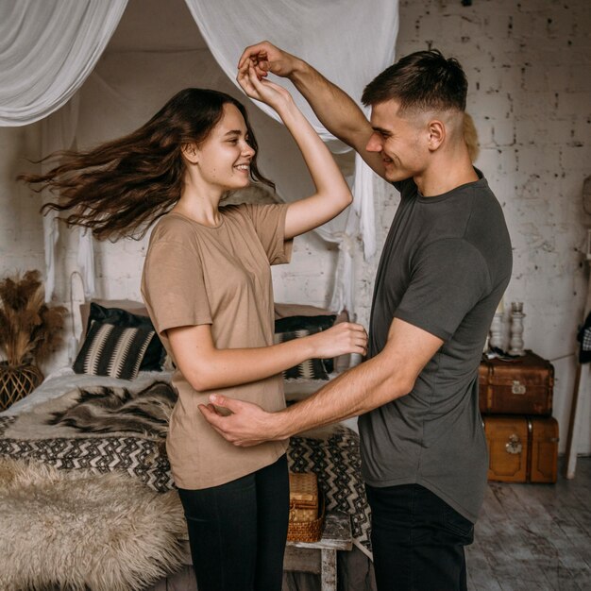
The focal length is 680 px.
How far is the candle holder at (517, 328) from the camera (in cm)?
430.1
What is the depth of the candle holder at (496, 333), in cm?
429.7
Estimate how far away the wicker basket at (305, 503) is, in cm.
240.4
